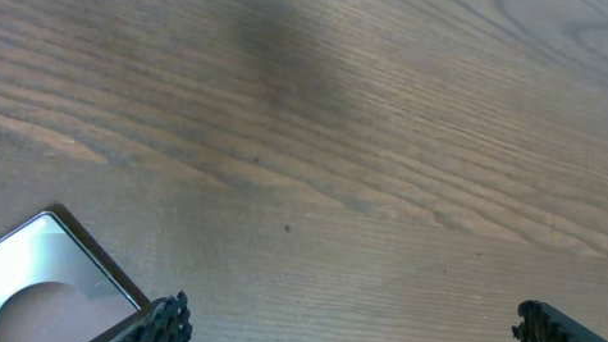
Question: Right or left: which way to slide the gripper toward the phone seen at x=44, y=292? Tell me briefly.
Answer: Left, judging by the image.

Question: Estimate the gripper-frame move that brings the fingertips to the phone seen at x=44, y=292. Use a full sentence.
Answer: Shift 0.176 metres to the left, 0.085 metres down and 0.105 metres forward.

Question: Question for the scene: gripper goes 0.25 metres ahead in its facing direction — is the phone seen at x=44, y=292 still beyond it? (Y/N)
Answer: N

